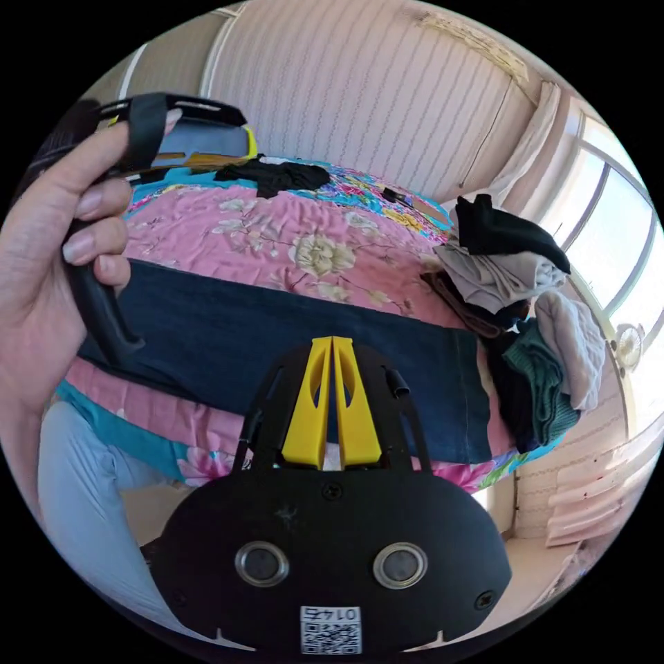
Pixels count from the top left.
Say the depth of the spot at 187,411.
8.0 inches
Estimate depth: the spot at 440,391.
11.6 inches
How far does the camera sit from the spot at 418,346?
13.0 inches
What depth does the camera see the spot at 473,377 at?
12.7 inches
How far off is the spot at 373,427 from whoever took this picture?
2.6 inches
how far away is the spot at 299,411 from the camera in this shot
2.9 inches
